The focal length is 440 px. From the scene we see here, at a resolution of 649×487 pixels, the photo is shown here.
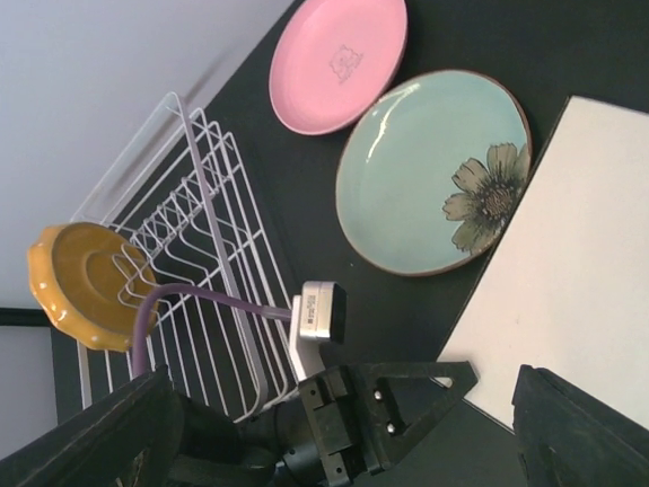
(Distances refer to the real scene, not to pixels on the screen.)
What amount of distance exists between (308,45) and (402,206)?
0.889ft

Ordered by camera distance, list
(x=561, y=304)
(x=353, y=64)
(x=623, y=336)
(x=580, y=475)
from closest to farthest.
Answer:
(x=580, y=475) → (x=623, y=336) → (x=561, y=304) → (x=353, y=64)

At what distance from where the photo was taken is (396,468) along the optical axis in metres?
0.40

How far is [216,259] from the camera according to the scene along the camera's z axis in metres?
0.61

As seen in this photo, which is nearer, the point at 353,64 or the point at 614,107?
the point at 614,107

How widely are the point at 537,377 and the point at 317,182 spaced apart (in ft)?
1.47

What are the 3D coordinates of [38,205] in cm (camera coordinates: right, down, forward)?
(-48.5, -6.4, 75.2)

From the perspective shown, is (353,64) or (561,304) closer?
(561,304)

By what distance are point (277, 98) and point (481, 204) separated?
0.30 metres

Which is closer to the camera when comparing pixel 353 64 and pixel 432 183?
pixel 432 183

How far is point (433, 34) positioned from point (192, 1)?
32.4 centimetres

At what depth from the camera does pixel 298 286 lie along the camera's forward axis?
510mm

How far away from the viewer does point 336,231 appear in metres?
0.49

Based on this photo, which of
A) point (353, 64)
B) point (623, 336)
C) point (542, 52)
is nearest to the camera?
point (623, 336)

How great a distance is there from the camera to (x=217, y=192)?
630 millimetres

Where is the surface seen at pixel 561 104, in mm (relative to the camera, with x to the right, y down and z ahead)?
(198, -116, 361)

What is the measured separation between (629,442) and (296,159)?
0.51 metres

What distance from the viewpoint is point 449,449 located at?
373mm

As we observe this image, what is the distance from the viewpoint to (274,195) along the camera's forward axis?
0.56 metres

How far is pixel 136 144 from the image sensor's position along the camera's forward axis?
2.370 ft

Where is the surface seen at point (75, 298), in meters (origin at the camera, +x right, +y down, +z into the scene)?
(-0.291, 0.064, 0.517)

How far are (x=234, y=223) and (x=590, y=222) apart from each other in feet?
1.40

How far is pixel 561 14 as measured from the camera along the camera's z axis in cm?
37.4
